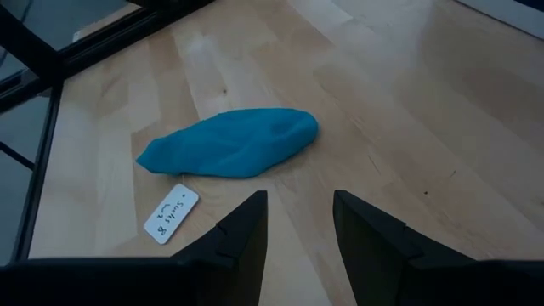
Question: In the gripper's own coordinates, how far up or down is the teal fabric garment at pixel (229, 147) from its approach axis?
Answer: Down: 0.030 m

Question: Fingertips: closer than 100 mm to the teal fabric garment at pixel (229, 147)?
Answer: No

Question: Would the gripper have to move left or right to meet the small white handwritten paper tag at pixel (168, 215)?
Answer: Left

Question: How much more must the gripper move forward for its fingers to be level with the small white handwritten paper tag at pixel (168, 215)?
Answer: 0.124 m

